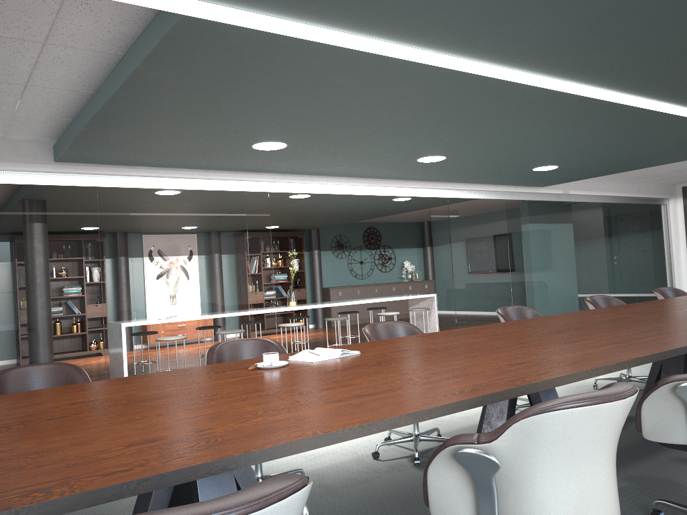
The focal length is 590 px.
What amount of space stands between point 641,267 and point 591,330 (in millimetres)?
6897

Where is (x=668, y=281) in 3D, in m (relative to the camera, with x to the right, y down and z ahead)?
(5.20, 0.39, 9.52)

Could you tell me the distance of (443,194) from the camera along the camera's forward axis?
676 cm

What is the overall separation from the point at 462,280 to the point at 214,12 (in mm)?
5254

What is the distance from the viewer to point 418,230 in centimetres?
1438

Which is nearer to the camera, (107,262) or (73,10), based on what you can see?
(73,10)

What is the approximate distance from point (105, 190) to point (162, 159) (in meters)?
0.56

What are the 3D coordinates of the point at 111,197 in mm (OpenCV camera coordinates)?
(-1840, -475, 4709)

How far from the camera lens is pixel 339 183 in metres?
5.86

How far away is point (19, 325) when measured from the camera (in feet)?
14.1

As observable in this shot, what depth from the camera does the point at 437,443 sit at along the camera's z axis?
366cm

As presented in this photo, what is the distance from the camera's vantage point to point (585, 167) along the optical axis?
20.5 feet

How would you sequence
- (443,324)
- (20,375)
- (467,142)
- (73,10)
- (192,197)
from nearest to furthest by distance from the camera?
(73,10) < (20,375) < (467,142) < (192,197) < (443,324)

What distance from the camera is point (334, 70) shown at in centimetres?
279

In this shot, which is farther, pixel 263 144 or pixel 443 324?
pixel 443 324

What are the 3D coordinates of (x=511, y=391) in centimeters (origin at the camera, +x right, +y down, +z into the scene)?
(49, 40, 175)

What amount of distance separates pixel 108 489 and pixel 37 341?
12.2 feet

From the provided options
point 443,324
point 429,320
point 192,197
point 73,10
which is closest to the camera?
point 73,10

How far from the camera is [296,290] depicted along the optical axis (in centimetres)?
1177

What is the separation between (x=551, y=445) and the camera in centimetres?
137

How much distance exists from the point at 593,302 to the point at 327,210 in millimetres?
4635

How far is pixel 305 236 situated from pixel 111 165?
798 cm

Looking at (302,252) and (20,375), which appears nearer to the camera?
(20,375)
